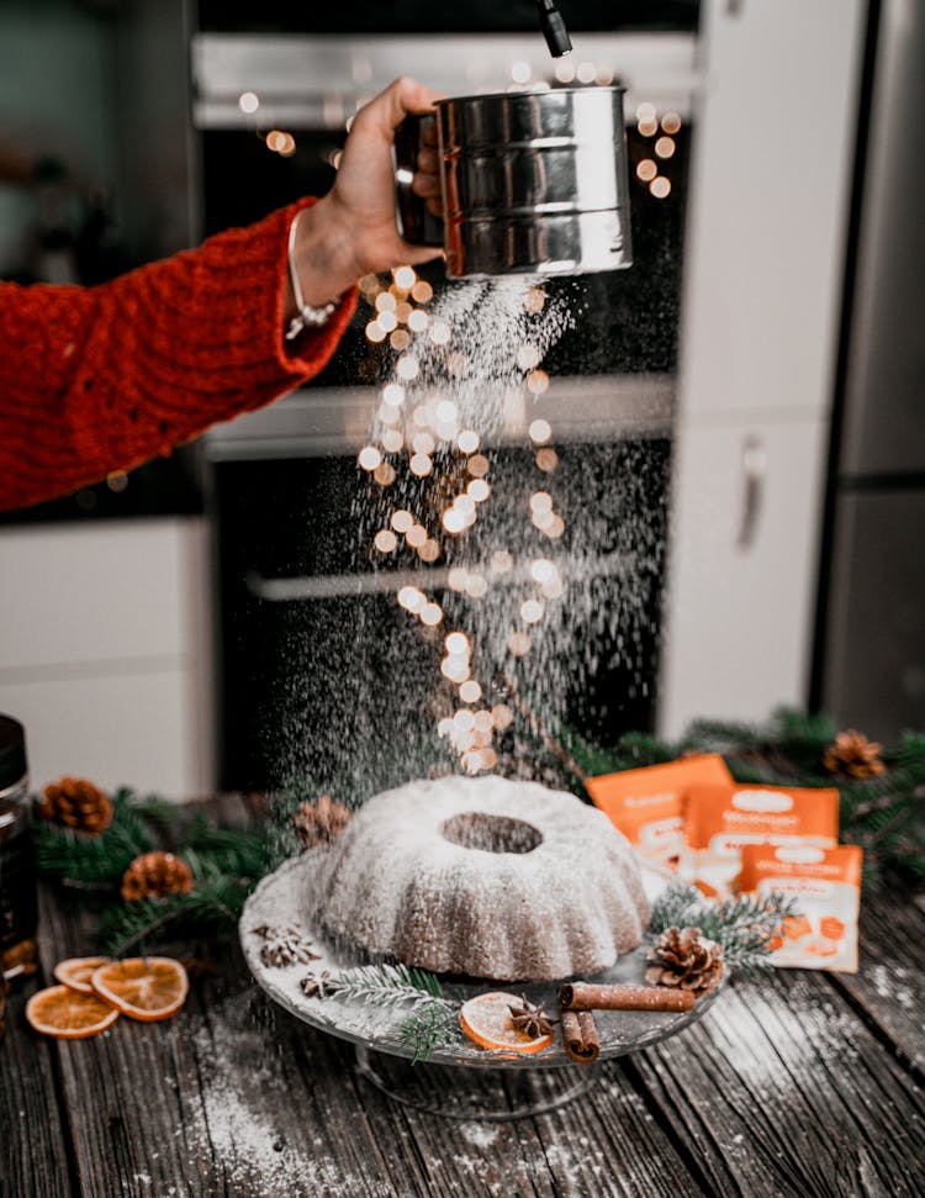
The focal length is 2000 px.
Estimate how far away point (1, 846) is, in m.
1.205
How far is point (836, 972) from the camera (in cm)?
127.6
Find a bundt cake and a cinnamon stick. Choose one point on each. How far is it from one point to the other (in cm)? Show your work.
Bundt cake: pixel (484, 880), depth: about 116.8 cm
Cinnamon stick: pixel (623, 997), depth: about 113.9 cm
Offset in the image plane: about 10.1 cm
Depth offset = 116.8 - 113.9 = 2.9 cm
Total distance = sqrt(offset in the image plane^2 + depth offset^2) = sqrt(10.1^2 + 2.9^2) = 10.5 cm
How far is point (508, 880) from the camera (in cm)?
117.1
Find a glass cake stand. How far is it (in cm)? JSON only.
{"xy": [460, 1057], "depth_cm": 110.3}
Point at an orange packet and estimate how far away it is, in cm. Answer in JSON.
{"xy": [750, 826], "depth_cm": 134.1}
